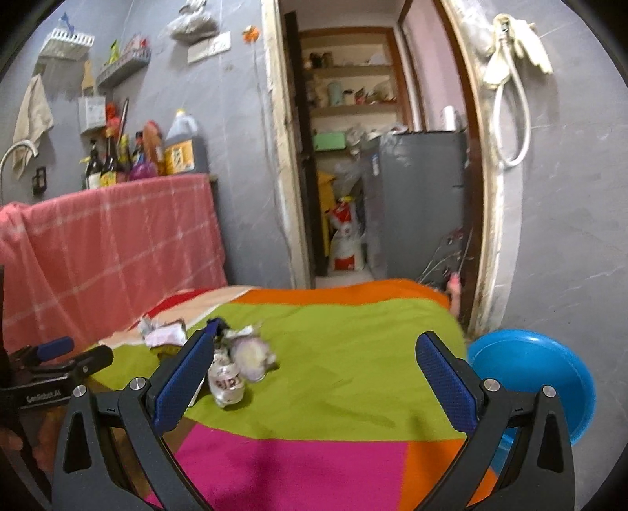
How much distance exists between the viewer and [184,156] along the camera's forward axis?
0.616 m

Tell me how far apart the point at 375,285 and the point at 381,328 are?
4.63 inches

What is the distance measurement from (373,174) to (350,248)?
634 millimetres

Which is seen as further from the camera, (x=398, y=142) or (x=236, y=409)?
(x=398, y=142)

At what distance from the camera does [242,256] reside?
2.625 ft

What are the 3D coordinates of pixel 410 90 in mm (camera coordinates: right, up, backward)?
(794, 1380, -1463)

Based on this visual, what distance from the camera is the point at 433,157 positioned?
3.130ft

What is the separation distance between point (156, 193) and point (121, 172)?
36.5 cm

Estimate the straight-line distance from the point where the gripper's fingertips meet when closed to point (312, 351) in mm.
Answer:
136

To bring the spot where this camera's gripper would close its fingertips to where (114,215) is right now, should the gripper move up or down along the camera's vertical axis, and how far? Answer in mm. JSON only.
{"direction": "up", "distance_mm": 119}

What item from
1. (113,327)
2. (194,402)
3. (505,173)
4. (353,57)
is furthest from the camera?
(353,57)

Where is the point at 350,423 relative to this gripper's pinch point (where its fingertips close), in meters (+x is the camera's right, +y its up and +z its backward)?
(0.028, -0.083, -0.020)

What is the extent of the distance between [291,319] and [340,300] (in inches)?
3.07

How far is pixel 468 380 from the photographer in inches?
2.54

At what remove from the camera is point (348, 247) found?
5.502 ft

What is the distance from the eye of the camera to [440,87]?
1041mm

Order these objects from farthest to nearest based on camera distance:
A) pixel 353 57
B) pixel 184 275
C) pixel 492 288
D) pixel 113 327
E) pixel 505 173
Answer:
pixel 353 57 → pixel 492 288 → pixel 505 173 → pixel 184 275 → pixel 113 327

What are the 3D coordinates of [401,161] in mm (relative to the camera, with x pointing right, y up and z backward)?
(407, 456, -978)

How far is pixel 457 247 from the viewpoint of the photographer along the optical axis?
3.323 feet

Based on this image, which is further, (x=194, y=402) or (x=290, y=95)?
(x=290, y=95)

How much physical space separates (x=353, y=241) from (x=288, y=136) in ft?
3.565

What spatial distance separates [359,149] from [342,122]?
1.150ft

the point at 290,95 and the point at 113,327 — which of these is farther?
the point at 290,95

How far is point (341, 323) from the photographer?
0.291 meters

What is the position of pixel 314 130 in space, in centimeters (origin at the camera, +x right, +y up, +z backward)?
(2.6, 106.8, -175.5)

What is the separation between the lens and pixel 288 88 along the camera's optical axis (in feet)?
2.113

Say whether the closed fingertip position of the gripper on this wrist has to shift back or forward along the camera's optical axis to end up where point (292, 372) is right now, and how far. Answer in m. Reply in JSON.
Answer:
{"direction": "forward", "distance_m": 0.097}
